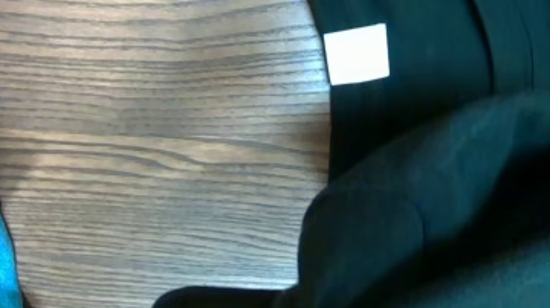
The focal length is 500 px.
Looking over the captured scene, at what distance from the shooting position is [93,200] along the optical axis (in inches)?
11.13

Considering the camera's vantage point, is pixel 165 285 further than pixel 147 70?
Yes

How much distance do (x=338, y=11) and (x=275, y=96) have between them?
54 millimetres

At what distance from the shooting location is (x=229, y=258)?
285 millimetres

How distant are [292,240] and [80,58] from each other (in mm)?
150

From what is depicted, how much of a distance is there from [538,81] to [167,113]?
0.650 ft

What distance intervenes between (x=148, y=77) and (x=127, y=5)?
0.122 feet

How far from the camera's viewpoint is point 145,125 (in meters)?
0.272

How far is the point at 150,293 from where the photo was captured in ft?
0.959

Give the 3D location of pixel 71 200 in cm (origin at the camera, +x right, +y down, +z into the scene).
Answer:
(-11.4, 2.6, 28.3)

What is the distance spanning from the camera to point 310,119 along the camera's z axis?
26.7 cm

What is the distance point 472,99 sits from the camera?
0.845ft

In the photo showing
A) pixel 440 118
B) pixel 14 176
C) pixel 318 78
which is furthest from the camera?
pixel 14 176

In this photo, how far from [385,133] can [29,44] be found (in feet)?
0.630

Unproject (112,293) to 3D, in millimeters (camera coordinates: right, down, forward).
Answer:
(-95, 82, 294)

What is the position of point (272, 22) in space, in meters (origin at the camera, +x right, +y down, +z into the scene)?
(-0.001, -0.068, 0.258)

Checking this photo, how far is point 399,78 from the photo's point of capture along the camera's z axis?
0.258m

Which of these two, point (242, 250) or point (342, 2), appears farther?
point (242, 250)

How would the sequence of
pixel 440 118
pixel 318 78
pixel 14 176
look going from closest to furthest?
pixel 440 118
pixel 318 78
pixel 14 176

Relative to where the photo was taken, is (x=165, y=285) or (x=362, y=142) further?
(x=165, y=285)

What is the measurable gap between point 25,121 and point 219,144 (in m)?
0.105

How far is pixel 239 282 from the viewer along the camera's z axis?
11.34 inches

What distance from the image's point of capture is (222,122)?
0.270 m
